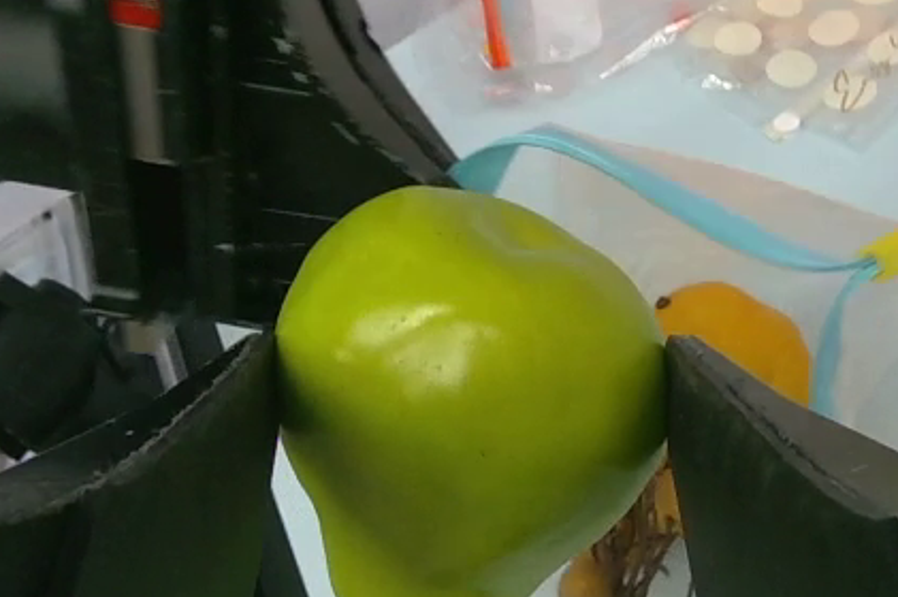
### I need to know which of the glossy green pear-like fruit and the zip-top bag is farther from the camera.
the zip-top bag

### In this image, is the glossy green pear-like fruit narrower than 100 mm?
yes

### Say how far the zip-top bag @ (882, 333) is from the glossy green pear-like fruit @ (468, 418). (Unit: millimeters)
328 mm

